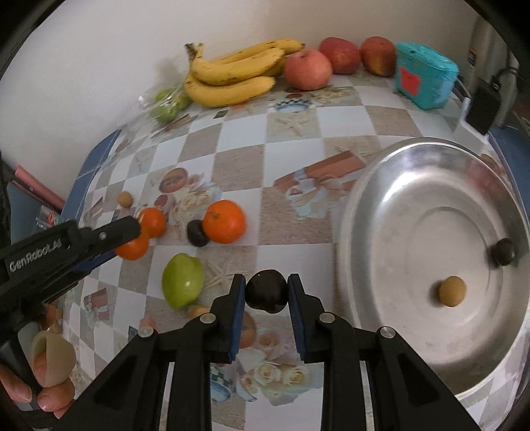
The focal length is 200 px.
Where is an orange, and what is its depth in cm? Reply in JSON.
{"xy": [224, 221], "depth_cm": 16.8}
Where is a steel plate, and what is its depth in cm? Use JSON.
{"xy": [414, 172], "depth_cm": 15.2}
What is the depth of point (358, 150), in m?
0.189
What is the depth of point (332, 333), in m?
0.068
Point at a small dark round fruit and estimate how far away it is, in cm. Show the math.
Position in the image: (267, 292)
Edge pixels: (266, 269), (266, 312)
Span in pixels = 312 - 269 = 43 px
Real span ~ 2.6 cm
Depth = focal length * real span / span in pixels = 200 * 2.6 / 43 = 12.1 cm
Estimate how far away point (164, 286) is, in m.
0.162
